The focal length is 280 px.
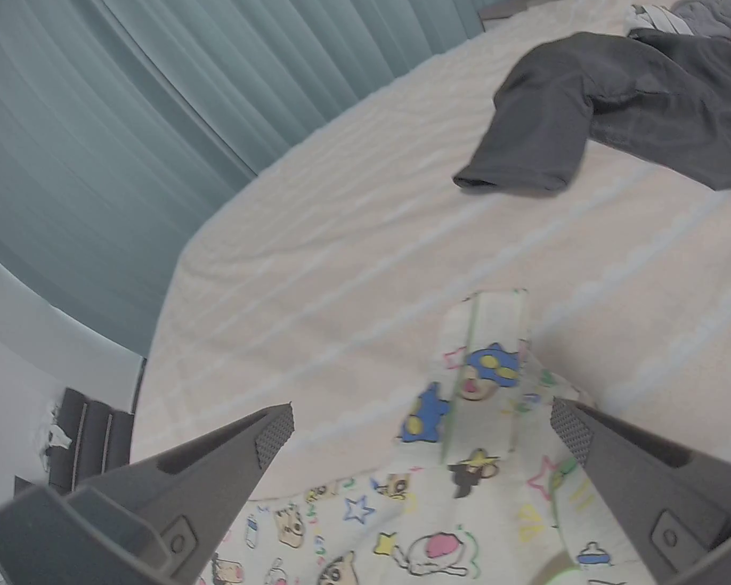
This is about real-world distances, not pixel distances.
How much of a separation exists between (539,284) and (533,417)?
4.31 inches

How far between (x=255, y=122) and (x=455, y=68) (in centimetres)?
86.1

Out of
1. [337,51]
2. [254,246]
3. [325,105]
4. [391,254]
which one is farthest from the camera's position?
[325,105]

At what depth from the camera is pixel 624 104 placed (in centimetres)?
16.5

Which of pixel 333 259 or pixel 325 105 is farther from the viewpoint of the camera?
pixel 325 105

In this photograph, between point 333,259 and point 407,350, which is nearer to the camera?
point 407,350

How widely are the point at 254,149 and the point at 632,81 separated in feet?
4.252

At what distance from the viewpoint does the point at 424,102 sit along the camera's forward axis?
509 millimetres

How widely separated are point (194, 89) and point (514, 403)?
1.383 m

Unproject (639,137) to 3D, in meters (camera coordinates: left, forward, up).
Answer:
(-0.274, 0.166, 0.156)

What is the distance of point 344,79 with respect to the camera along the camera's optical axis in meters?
0.972

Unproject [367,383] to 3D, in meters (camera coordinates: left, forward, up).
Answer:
(-0.001, 0.247, -0.082)

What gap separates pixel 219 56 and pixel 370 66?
62.2 centimetres

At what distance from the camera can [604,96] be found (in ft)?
0.570

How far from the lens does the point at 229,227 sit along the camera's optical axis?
0.768 metres

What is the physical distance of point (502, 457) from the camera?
13.6cm

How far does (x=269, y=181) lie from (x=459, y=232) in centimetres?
70.0

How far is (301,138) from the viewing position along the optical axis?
3.669 ft

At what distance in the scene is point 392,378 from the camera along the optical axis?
23.4 centimetres

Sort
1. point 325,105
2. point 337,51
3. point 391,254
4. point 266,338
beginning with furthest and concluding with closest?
point 325,105 > point 337,51 > point 266,338 > point 391,254

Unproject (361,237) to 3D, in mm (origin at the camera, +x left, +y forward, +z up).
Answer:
(6, 366, 73)

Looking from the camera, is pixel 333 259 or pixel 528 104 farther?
pixel 333 259

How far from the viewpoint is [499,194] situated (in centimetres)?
26.6
